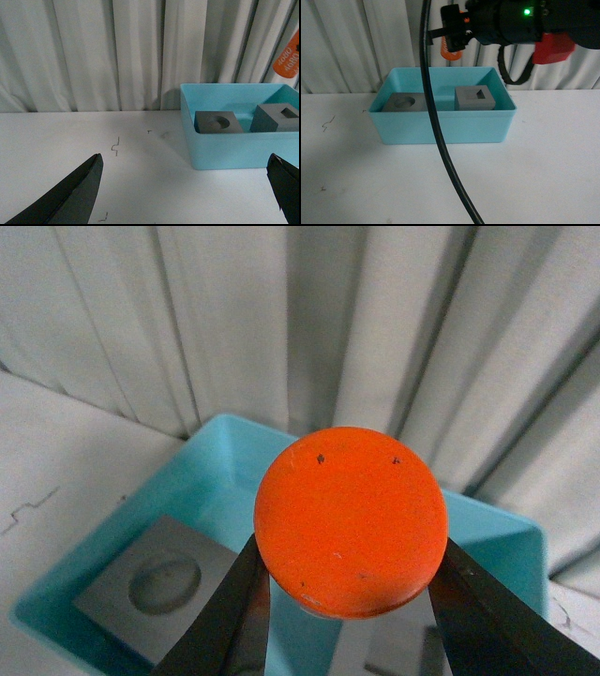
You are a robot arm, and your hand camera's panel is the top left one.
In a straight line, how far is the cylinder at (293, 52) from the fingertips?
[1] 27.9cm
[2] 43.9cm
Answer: [1]
